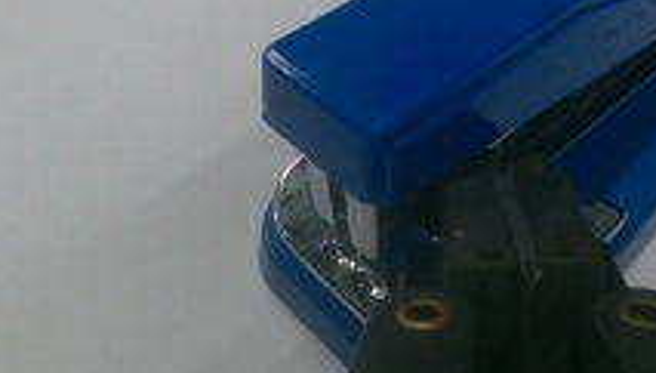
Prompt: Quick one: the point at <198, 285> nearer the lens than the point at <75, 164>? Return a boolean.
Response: true

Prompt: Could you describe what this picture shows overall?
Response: A blue stapler with a shiny metal base plate rests on a plain, pale surface. Dark gripper parts with brass-coloured ringed holes reach in from the bottom right, overlapping part of the stapler. The picture is slightly blurry and the rest of the surface looks empty.

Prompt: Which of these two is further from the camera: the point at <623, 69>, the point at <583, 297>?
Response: Probably the point at <623, 69>.

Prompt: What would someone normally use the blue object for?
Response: Fastening sheets of paper together

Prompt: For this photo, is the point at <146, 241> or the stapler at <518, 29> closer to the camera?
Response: The stapler at <518, 29>, I think.

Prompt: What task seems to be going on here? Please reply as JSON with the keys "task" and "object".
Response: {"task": "reaching for or gripping an object", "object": "blue stapler"}

